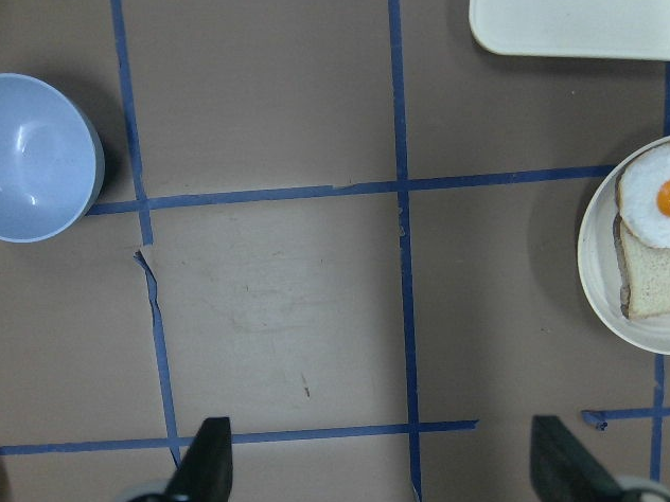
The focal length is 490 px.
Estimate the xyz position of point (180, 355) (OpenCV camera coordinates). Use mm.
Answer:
(-151, 102, 482)

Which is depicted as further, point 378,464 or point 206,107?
point 378,464

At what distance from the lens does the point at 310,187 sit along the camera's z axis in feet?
1.493

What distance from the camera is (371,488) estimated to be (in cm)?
50.0

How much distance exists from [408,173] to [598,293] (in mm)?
208

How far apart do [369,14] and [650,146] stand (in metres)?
0.267

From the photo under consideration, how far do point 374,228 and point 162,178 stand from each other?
202 millimetres

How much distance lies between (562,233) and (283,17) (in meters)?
0.320

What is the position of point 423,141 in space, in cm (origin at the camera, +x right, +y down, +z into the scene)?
(8.0, -10.0, 44.7)

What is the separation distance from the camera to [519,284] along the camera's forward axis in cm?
46.5

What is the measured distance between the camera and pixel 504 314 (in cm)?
47.0

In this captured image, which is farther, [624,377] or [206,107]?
[624,377]

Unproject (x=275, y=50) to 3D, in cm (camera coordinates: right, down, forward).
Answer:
(-5.3, -17.8, 43.7)

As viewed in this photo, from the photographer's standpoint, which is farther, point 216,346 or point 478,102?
point 216,346

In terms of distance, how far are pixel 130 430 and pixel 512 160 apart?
0.455 m

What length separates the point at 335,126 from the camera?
446 mm

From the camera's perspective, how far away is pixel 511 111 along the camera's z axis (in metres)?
0.441

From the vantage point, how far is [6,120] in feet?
1.430

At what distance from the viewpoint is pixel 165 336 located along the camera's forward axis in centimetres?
48.0

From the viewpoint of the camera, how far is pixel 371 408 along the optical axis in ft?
1.598

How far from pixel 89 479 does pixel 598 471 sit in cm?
53.4
